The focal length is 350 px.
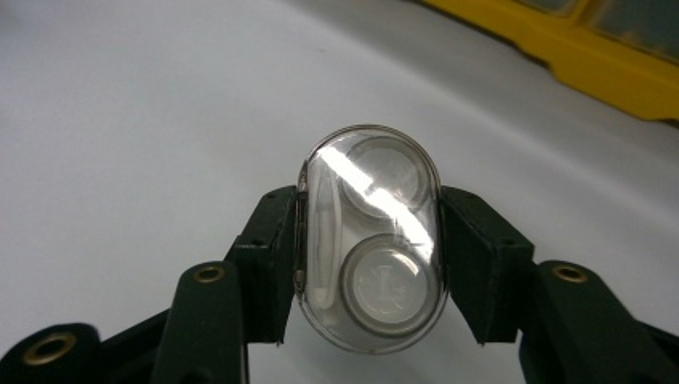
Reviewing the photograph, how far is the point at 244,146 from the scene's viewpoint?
181 mm

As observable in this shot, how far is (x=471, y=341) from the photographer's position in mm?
130

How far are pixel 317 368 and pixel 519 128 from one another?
0.499 feet

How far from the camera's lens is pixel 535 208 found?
0.16 metres

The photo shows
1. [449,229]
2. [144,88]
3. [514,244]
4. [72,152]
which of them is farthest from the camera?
[144,88]

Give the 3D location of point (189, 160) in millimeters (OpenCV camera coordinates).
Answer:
(-76, -16, 177)

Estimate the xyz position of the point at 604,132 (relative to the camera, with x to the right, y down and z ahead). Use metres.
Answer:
(0.138, -0.031, 0.179)

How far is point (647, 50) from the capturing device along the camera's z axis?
6.75 inches

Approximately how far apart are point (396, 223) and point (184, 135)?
144 mm

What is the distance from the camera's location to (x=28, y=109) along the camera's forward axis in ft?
0.65

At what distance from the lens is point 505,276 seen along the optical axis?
69 millimetres

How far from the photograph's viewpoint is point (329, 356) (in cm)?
12.9

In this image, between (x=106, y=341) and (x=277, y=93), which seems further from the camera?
(x=277, y=93)

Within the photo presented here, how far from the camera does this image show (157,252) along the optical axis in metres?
0.15

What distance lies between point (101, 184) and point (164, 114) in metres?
0.05

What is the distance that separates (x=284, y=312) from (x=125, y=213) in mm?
121

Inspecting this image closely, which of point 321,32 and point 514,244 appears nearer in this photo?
point 514,244

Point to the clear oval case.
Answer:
(369,240)
